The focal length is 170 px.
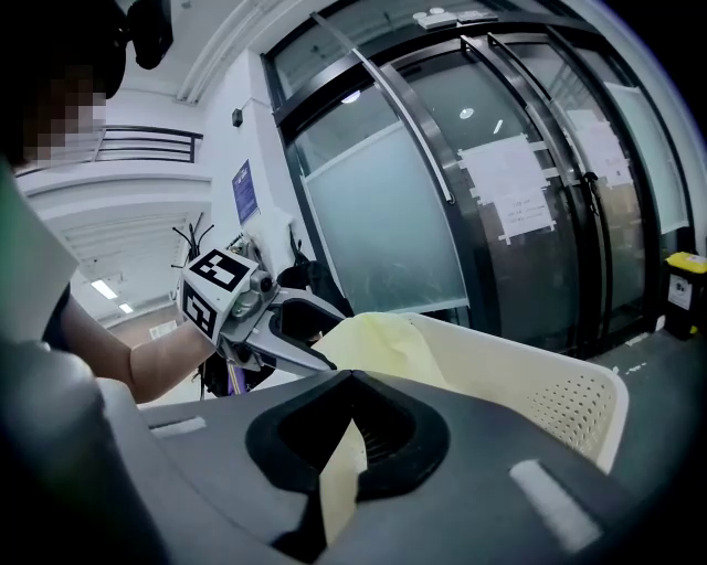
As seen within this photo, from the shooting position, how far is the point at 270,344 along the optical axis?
0.154 metres

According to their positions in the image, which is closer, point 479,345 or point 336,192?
point 479,345

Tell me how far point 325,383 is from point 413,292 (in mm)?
1082

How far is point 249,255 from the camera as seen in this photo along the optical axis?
0.832 metres

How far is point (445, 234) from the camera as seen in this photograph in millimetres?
907

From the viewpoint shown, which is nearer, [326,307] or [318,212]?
[326,307]

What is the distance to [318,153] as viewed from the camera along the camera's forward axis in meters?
1.161

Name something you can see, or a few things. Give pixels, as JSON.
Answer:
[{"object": "towel", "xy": [387, 338]}]

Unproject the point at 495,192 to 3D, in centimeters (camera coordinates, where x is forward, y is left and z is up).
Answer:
(68.6, -78.1, 52.2)

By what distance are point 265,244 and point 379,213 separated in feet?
2.431

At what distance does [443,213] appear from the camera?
0.874m

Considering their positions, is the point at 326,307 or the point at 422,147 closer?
the point at 326,307

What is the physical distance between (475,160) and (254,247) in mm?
1359

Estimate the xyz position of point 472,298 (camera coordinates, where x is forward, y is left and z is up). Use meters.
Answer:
(0.837, -0.674, -0.066)

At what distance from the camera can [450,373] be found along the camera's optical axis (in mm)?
255

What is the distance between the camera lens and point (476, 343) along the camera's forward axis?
196 mm

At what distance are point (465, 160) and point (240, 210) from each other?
5.364ft

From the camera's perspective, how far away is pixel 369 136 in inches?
37.21
